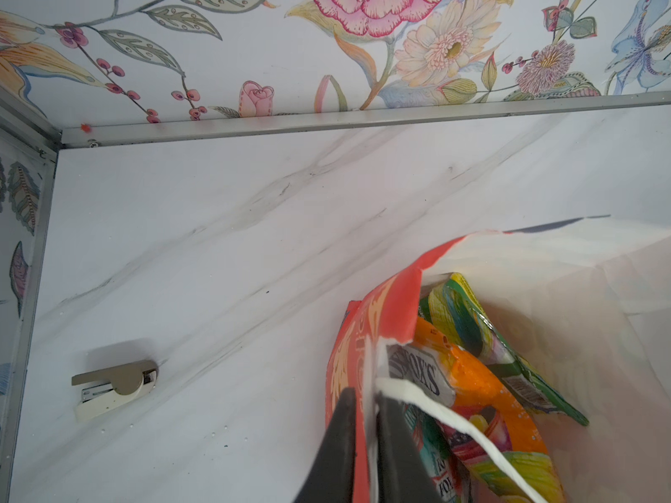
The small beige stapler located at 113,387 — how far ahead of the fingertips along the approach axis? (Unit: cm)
Something like 11.7 cm.
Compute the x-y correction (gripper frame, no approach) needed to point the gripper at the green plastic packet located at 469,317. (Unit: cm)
The sideways and vertical offset from the gripper's axis to the green plastic packet located at 469,317 is 7.0 cm to the right and 4.1 cm down.
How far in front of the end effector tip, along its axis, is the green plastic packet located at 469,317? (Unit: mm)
90 mm in the pointing direction.
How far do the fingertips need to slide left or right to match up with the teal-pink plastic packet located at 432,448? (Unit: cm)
My estimate is 4.7 cm to the right.
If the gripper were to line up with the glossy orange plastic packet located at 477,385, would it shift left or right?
Right, as far as I can tell.
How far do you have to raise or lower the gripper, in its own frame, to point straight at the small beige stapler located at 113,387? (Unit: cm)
The up/down offset of the small beige stapler located at 113,387 from the tool axis, in the tool frame, is 14.3 cm down.
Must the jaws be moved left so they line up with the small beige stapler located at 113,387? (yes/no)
Yes
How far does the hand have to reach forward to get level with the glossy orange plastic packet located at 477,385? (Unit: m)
0.053 m from the fingertips.
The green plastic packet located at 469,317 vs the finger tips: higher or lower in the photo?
In the photo, the green plastic packet located at 469,317 appears higher than the finger tips.
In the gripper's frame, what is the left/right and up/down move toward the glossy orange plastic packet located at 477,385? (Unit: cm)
It's 6.6 cm to the right and 5.8 cm down.
